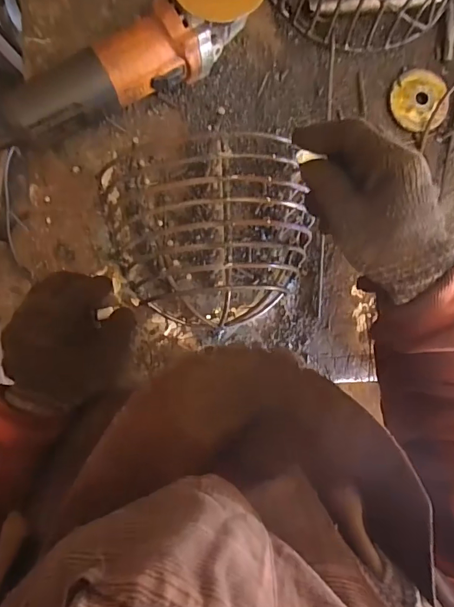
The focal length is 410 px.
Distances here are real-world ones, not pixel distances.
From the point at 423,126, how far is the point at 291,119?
6.37 inches

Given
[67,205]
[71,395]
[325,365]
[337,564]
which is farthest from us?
[325,365]

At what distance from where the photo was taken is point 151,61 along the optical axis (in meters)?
0.395

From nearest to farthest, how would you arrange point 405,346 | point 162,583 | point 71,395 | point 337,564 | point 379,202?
point 162,583 → point 337,564 → point 379,202 → point 405,346 → point 71,395

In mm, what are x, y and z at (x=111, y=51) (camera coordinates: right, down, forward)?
(-112, -242, 385)

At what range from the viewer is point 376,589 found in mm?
170

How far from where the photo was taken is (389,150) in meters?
0.289

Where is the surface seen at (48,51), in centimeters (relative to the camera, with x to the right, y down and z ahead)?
(-19.7, -27.7, 43.7)

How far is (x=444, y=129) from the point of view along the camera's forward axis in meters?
0.520

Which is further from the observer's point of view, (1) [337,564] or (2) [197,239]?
(2) [197,239]

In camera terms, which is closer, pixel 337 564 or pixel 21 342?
pixel 337 564

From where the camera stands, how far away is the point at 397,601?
16.7 cm

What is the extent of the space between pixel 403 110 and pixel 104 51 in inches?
13.86

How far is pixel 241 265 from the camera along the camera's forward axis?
0.479 meters

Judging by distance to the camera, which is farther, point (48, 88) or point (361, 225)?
point (48, 88)

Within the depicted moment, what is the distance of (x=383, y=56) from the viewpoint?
0.506 m

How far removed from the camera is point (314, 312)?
50.1cm

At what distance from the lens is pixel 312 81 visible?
0.492 meters

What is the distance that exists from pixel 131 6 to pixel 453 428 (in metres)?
0.530

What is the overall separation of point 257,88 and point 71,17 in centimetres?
22.3

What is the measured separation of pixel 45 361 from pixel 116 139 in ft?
0.840

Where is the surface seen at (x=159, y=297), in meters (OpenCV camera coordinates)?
(-0.079, -0.007, 0.464)
